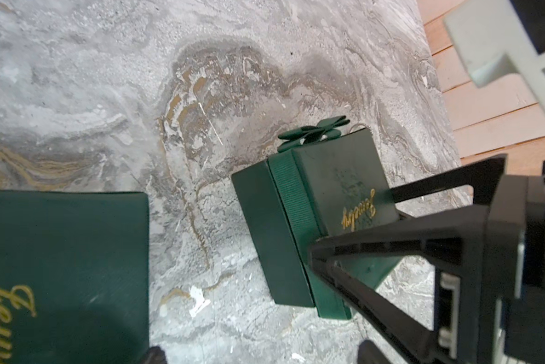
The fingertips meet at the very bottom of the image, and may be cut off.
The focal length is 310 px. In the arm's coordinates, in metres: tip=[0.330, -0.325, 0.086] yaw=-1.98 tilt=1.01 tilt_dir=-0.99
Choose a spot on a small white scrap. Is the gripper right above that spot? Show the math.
Small white scrap: at (197, 296)
Spot straight below the gripper: (164, 334)
Gap right in the picture ≈ 0.016 m
Gap up in the picture ≈ 0.016 m
Picture right, in the arm's axes = (cos(yaw), sin(yaw)) = (cos(-1.98), sin(-1.98)) = (-0.398, -0.917)
Picture up, in the arm's axes = (-sin(yaw), cos(yaw)) = (0.917, -0.398)
Move = gap right × picture right + gap up × picture up = 0.016 × (-0.398, -0.917) + 0.016 × (0.917, -0.398) = (0.008, -0.021) m
Target = tip + move = (0.330, -0.325) + (0.008, -0.021) = (0.338, -0.346) m
Distance to move = √(0.008² + (-0.021)²) = 0.022 m
Lined up (within 0.02 m)? 0.022 ≥ 0.02, so no
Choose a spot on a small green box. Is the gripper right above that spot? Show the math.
Small green box: at (314, 192)
Spot straight below the gripper: (164, 334)
Gap right in the picture ≈ 0.050 m
Gap up in the picture ≈ 0.062 m
Picture right, in the arm's axes = (cos(yaw), sin(yaw)) = (cos(-1.98), sin(-1.98)) = (-0.398, -0.917)
Picture up, in the arm's axes = (-sin(yaw), cos(yaw)) = (0.917, -0.398)
Move = gap right × picture right + gap up × picture up = 0.050 × (-0.398, -0.917) + 0.062 × (0.917, -0.398) = (0.037, -0.071) m
Target = tip + move = (0.330, -0.325) + (0.037, -0.071) = (0.367, -0.396) m
Distance to move = √(0.037² + (-0.071)²) = 0.080 m
Lined up (within 0.02 m)? 0.080 ≥ 0.02, so no
